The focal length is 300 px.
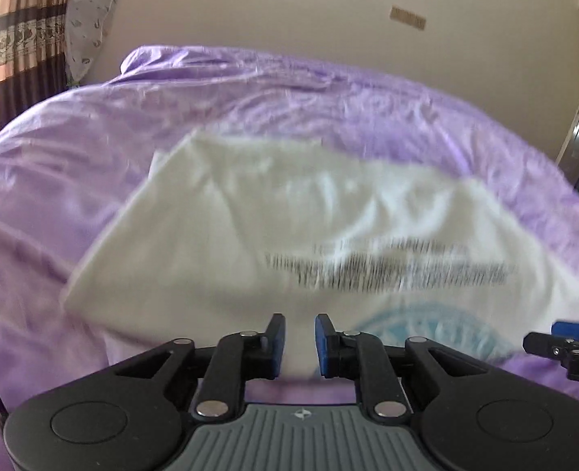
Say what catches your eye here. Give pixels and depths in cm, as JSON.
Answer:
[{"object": "black lettering", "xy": [386, 268], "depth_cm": 23.6}, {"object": "white shirt", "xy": [260, 237], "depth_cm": 22.6}]

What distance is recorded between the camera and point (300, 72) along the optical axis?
0.85 meters

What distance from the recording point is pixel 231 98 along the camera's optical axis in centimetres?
50.2

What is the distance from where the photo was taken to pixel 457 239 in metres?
0.30

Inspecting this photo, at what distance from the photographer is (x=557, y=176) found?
0.61 meters

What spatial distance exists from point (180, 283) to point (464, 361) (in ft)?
0.52

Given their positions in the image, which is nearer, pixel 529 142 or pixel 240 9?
pixel 240 9

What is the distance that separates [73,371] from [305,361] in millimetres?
128

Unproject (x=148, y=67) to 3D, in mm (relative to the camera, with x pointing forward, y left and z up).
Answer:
(598, 345, 410)

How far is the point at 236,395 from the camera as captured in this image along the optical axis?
0.211ft

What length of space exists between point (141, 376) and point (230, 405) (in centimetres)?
3.2

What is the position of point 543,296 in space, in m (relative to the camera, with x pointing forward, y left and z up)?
(0.236, -0.272, -0.062)

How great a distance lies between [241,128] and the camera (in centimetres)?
41.8

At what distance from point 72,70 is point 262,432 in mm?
2000

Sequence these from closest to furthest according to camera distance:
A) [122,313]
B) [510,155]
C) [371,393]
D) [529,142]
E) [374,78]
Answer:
[371,393] → [122,313] → [510,155] → [374,78] → [529,142]

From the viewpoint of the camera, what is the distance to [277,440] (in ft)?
0.16

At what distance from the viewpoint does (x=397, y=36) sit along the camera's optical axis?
1523mm

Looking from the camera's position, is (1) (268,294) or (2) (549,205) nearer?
(1) (268,294)
